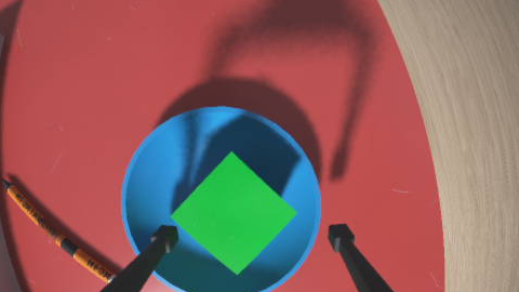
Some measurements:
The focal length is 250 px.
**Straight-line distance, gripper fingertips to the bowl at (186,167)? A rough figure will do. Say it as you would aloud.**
six centimetres

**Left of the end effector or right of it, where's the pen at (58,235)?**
left

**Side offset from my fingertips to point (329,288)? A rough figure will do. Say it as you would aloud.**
five centimetres right

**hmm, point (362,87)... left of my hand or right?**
right

